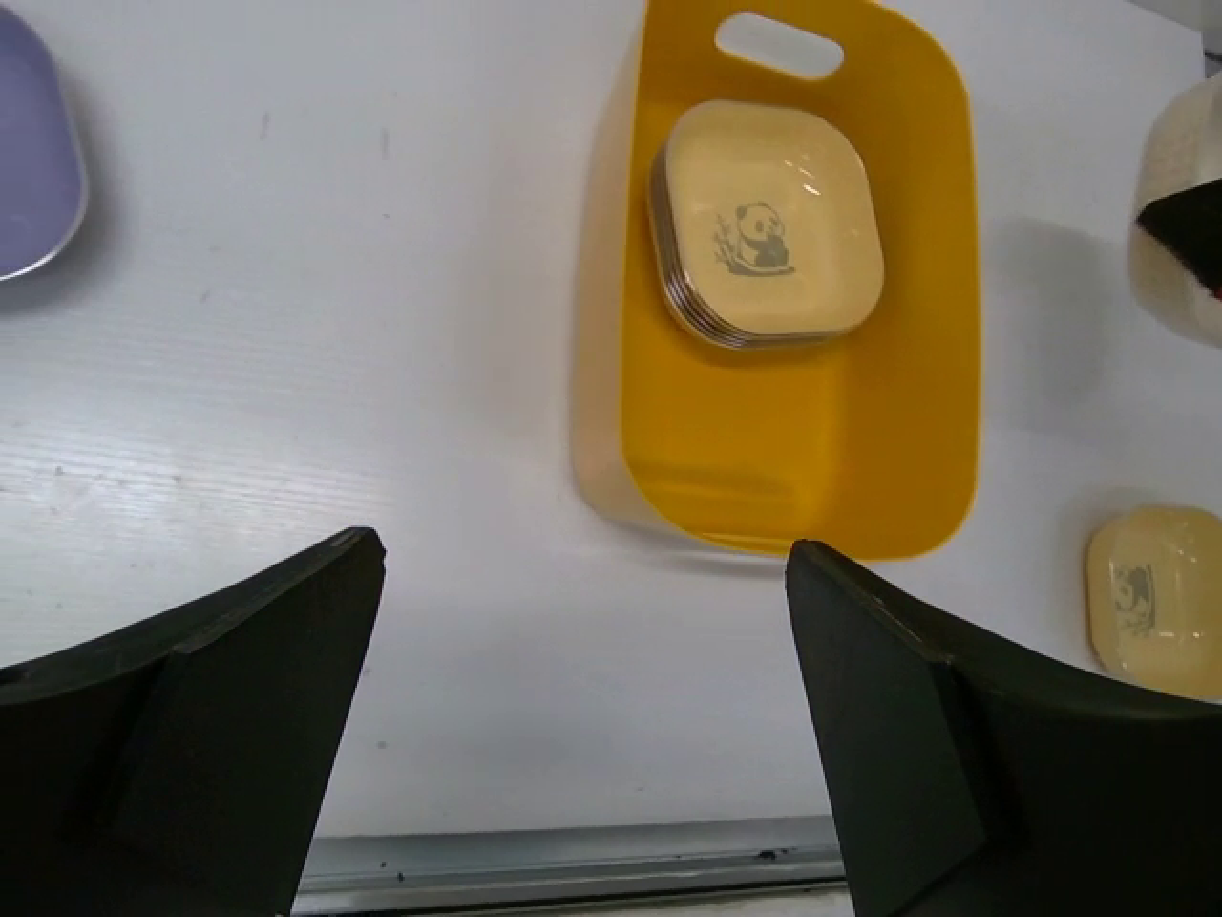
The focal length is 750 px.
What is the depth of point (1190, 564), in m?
0.59
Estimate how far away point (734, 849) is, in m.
0.45
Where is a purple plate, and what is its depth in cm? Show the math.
Location: (44, 190)
Opposite edges: (43, 46), (43, 264)
Size in the image = 264 - 46 = 218 px
True size ≈ 10.4 cm
Depth = focal length × true size / size in the image = 750 × 10.4 / 218 = 35.8 cm
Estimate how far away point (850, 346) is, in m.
0.50
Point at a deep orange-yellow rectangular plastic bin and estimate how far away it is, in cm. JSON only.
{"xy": [842, 444], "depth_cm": 49.1}
